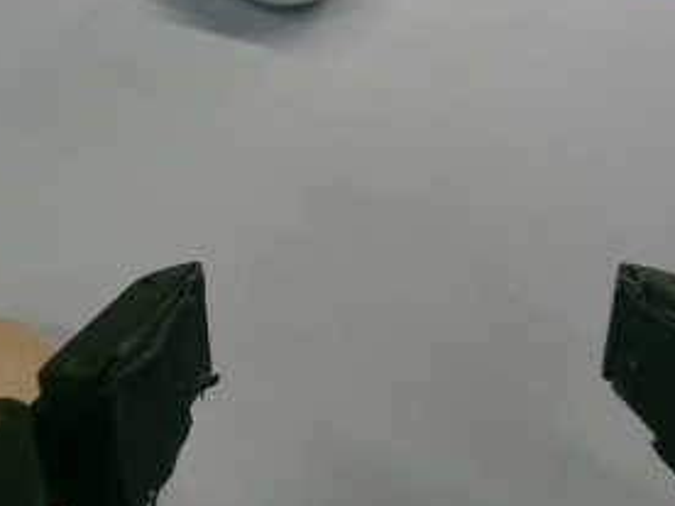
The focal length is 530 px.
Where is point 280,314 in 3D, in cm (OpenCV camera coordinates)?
(-2.1, 2.3, 20.0)

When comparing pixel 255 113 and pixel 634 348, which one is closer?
pixel 634 348

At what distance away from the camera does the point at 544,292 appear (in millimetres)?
199

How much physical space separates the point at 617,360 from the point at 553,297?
115mm

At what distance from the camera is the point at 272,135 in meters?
0.258

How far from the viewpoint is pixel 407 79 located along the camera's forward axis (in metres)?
0.280

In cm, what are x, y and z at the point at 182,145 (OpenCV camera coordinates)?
(-7.3, -5.1, 25.7)

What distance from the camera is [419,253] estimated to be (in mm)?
213

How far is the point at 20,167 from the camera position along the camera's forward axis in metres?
0.252

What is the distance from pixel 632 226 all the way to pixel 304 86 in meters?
0.171

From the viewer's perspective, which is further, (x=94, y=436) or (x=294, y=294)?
(x=294, y=294)

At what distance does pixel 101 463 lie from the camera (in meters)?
0.066

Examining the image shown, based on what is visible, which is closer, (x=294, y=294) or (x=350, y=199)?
(x=294, y=294)

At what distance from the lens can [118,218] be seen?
23.2 centimetres

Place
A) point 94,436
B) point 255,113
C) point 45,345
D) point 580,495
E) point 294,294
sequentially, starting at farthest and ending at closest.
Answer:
point 255,113
point 294,294
point 45,345
point 580,495
point 94,436

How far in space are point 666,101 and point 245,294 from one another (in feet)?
0.746

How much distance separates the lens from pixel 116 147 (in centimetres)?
25.8

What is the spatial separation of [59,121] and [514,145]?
8.79 inches

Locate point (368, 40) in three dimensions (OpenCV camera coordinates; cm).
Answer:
(1.8, -12.0, 30.2)

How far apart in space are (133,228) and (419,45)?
0.600ft

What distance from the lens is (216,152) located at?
9.95 inches

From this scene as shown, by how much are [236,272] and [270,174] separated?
2.11 inches

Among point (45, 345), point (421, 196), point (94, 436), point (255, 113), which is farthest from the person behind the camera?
point (255, 113)
